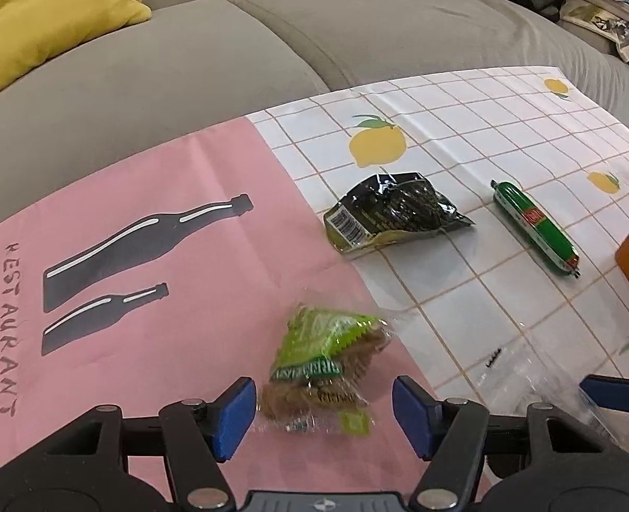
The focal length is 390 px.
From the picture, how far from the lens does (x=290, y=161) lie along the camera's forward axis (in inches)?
12.38

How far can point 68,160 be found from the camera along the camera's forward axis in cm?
35.0

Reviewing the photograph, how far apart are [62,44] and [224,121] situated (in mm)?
489

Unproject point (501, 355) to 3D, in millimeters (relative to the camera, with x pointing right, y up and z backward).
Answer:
(109, -56, -203)

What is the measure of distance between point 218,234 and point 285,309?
0.258 feet

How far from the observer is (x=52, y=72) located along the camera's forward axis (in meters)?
0.49

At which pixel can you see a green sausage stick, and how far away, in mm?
[534,228], 241 mm

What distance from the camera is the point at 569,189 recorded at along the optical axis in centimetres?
29.5

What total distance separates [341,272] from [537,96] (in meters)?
0.38

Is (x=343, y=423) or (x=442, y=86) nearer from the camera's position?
(x=343, y=423)

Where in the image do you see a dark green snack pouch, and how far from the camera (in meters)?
(393, 215), 0.242 meters

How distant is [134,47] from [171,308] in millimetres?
497

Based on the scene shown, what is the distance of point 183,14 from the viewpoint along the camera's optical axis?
0.61m

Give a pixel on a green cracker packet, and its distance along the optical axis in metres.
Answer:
[322,367], 0.168 metres

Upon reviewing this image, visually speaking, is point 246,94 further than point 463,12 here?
No

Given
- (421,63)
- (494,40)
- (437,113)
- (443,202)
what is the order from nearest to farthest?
(443,202) < (437,113) < (421,63) < (494,40)

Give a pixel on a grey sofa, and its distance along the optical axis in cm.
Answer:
[165,78], 43.2 cm

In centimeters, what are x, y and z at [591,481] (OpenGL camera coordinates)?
(5.0, -3.9, -4.8)

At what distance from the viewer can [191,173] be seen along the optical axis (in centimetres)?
31.2

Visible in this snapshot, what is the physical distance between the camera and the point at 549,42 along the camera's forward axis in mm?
566

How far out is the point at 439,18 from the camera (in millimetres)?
556

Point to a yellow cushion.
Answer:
(40, 10)
